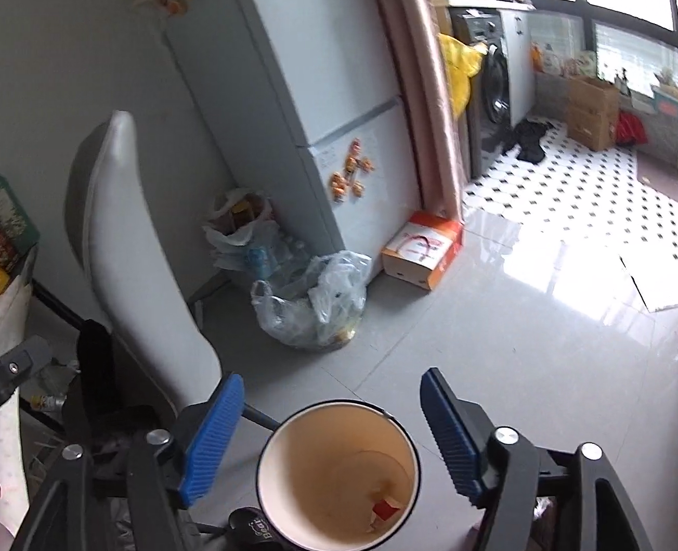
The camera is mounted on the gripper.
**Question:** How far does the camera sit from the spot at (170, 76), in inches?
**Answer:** 33 inches

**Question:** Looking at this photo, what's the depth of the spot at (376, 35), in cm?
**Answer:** 76 centimeters

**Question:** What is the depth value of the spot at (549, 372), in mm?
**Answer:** 754 millimeters

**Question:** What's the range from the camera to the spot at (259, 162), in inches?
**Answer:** 38 inches

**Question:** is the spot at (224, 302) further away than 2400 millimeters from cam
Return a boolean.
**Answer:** false

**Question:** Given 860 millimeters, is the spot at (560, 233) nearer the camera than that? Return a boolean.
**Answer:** false

